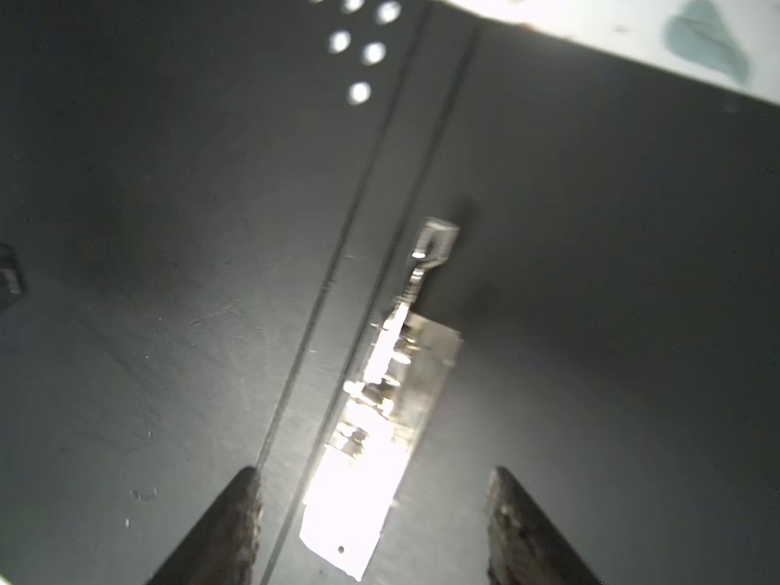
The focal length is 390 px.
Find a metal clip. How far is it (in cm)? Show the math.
Pixel: (392, 393)
Edge pixels: (352, 379), (430, 412)
Size in pixels = √((430 - 352)² + (412 - 379)²) = 85 px
Physical size ≈ 3.2 cm
Depth = focal length · physical size / size in pixels = 390 · 3.2 / 85 = 14.7 cm
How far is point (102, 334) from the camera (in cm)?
18.3
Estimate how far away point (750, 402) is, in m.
0.12
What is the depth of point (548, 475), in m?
0.14
